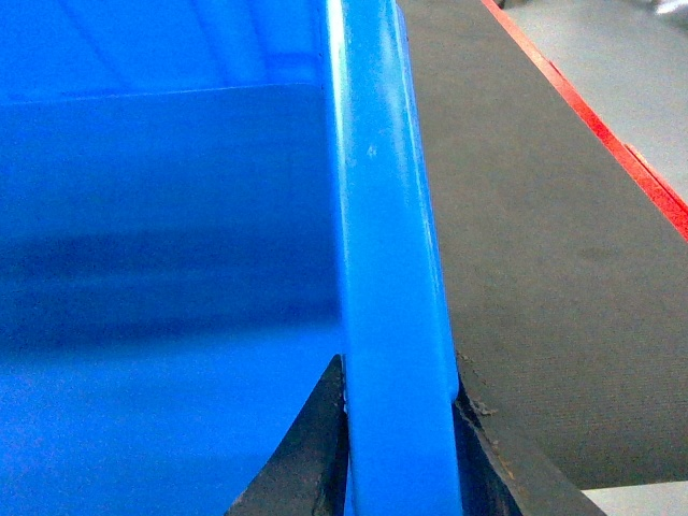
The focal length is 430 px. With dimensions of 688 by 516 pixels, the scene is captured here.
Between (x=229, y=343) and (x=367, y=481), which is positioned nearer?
(x=367, y=481)

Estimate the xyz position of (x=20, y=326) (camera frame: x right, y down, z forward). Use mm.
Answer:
(-184, 33, 238)

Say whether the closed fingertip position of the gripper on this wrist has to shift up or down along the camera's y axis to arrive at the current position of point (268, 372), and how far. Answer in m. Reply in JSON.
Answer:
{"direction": "down", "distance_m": 0.031}

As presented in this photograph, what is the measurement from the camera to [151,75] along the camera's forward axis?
252 mm

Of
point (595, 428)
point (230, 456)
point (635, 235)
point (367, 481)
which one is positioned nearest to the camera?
point (367, 481)

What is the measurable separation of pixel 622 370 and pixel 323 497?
0.363 metres

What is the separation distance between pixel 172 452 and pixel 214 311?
72mm

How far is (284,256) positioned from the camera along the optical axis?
0.787 ft

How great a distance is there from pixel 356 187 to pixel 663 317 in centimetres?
41.5

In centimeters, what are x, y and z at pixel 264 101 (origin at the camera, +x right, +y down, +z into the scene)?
(-5.1, -9.8, 25.4)

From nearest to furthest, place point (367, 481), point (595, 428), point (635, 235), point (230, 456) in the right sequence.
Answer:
point (367, 481) → point (230, 456) → point (595, 428) → point (635, 235)

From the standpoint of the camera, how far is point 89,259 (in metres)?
0.253

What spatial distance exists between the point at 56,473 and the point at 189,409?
2.71 inches

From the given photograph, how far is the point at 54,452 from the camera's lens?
0.211 meters

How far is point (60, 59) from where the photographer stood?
9.25 inches

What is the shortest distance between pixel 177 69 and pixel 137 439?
0.205 meters

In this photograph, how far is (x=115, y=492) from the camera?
0.203 m

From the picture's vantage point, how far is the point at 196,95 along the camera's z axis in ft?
0.875

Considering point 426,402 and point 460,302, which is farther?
point 460,302

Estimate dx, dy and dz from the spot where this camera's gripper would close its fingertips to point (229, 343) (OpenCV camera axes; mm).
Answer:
(-72, 17, 123)

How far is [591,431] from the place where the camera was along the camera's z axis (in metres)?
0.317

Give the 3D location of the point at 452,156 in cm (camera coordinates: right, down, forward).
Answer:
(13.5, -14.8, 57.3)

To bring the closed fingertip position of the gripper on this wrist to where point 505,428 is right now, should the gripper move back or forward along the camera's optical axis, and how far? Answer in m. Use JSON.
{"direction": "back", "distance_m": 0.028}

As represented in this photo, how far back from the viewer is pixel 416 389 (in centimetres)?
6.7

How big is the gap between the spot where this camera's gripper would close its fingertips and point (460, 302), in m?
0.307

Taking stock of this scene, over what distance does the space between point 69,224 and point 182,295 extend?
8.9cm

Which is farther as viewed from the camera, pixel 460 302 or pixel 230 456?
pixel 460 302
